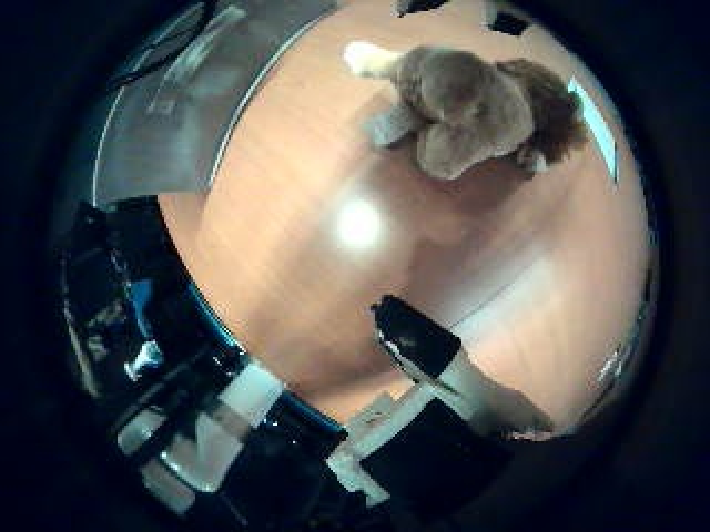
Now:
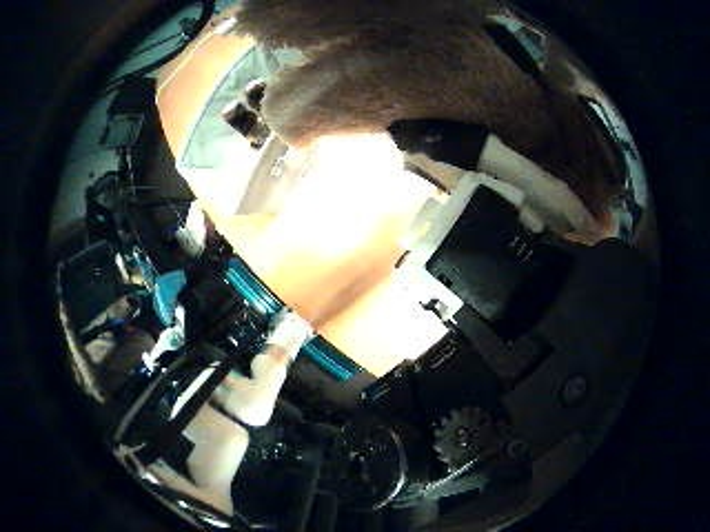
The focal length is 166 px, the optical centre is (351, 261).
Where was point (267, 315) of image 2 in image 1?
[235, 348]
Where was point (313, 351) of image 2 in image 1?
[299, 403]
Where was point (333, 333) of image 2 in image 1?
[318, 402]
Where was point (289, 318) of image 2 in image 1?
[256, 363]
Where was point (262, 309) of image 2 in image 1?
[228, 341]
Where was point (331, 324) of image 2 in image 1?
[313, 391]
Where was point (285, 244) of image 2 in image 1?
[221, 252]
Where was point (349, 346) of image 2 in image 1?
[345, 419]
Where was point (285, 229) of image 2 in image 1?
[218, 224]
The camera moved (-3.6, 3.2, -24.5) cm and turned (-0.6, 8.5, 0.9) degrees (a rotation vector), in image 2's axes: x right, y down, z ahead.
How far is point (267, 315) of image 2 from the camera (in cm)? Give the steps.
Same point in image 1: (235, 348)
Lens distortion: too large to triangulate
Depth by eye ≈ 52.8 cm
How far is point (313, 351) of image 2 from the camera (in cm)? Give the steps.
Same point in image 1: (299, 403)
Lens distortion: too large to triangulate
Depth by eye ≈ 54.9 cm
